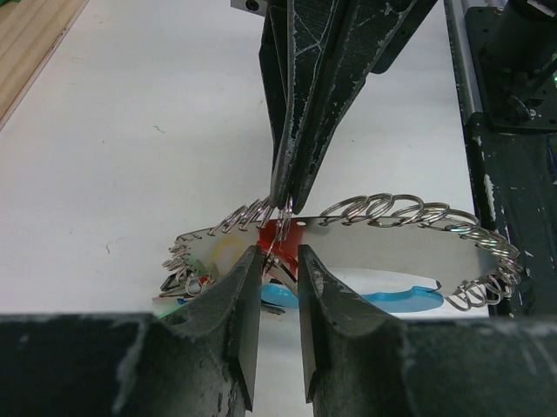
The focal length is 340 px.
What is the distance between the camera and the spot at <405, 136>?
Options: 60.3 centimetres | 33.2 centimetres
33.2 centimetres
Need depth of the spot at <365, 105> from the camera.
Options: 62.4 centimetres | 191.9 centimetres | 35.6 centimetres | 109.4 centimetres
35.6 centimetres
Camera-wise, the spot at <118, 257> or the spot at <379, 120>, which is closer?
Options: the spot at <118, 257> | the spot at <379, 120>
the spot at <118, 257>
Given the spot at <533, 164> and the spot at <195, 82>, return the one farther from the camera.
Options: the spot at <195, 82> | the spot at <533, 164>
the spot at <195, 82>
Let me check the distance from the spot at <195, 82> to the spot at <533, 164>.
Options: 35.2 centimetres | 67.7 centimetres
35.2 centimetres
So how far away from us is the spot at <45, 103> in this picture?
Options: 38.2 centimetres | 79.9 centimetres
38.2 centimetres
